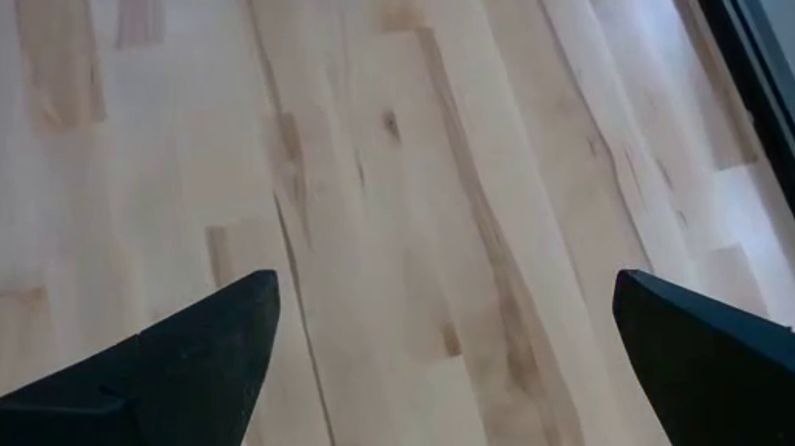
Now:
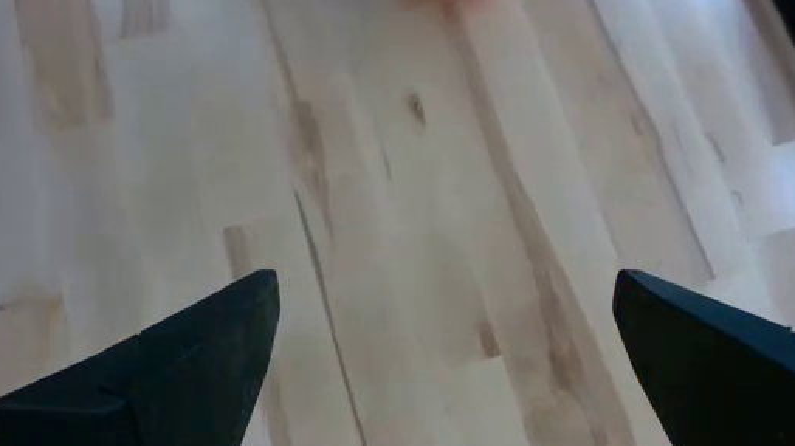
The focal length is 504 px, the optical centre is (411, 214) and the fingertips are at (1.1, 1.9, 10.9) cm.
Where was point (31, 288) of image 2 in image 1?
[17, 280]
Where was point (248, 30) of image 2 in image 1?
[237, 44]
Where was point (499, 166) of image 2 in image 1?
[466, 181]
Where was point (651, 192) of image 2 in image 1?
[604, 209]
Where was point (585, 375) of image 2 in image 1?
[539, 375]
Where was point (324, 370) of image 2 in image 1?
[296, 368]
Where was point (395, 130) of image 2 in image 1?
[371, 144]
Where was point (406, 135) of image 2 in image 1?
[382, 149]
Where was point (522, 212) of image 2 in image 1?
[486, 222]
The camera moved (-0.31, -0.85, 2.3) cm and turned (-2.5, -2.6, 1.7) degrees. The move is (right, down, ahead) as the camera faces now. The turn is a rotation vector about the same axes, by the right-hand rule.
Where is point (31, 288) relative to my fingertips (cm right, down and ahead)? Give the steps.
Match in image 1: (17, 280)
Lens distortion: small
Corrected for the turn = (17, 280) rotated by (2.5, 2.6, -1.7) degrees = (56, 267)
Parallax in x = 56 - 31 = 25 px
Pixels from centre = 56 - 411 = -355 px
Depth = (focal length * move right - pixels from centre * move ahead) / parallax = (504 * (-0.31) - (-355) * 2.3) / 25 = (-156.24 - (-816.5)) / 25 = 660.26 / 25 = 26.4 cm
Right of the camera: about -20.1 cm
Down from the camera: about 3.9 cm
From the fingertips = (right, down, depth) - fingertips = (-20.1, 3.9, 26.4) - (1.1, 1.9, 10.9) = (-21.2, 2.0, 15.5) cm
Between the fingers? no
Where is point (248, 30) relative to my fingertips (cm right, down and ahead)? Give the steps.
Match in image 1: (237, 44)
Lens distortion: small
Corrected for the turn = (237, 44) rotated by (2.5, 2.6, -1.7) degrees = (254, 27)
Parallax in x = 254 - 248 = 6 px, too small to triangulate
Depth: about 31.2 cm
Right of the camera = (x - centre x) * depth / focal length = (248 - 411) * 31.2 / 504 = -10.1 cm
Down from the camera = (y - centre y) * depth / focal length = (30 - 214) * 31.2 / 504 = -11.4 cm
From the fingertips = (right, down, depth) - fingertips = (-10.1, -11.4, 31.2) - (1.1, 1.9, 10.9) = (-11.2, -13.3, 20.3) cm
Between the fingers? no
